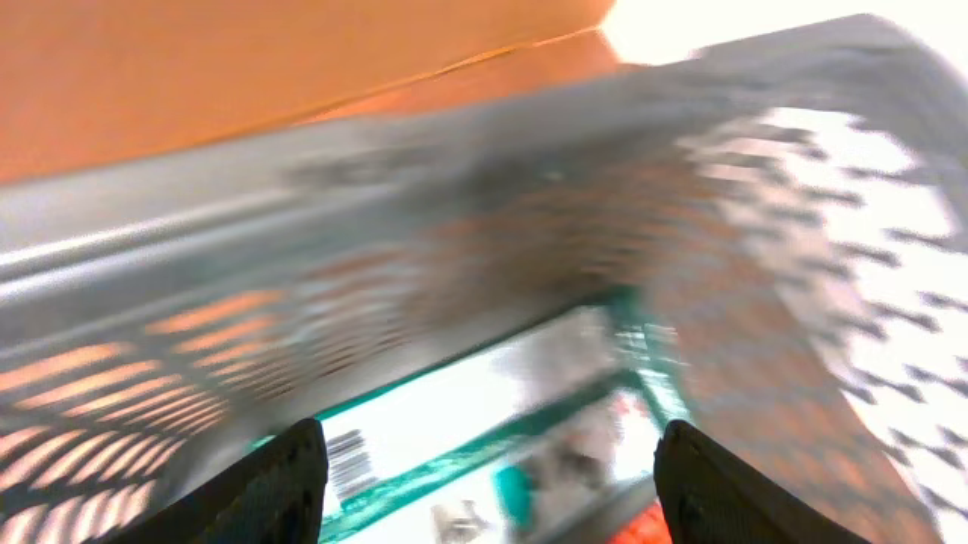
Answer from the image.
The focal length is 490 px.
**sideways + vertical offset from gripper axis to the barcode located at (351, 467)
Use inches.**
left 3.3 in; down 6.8 in

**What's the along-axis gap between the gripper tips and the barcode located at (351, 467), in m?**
0.151 m

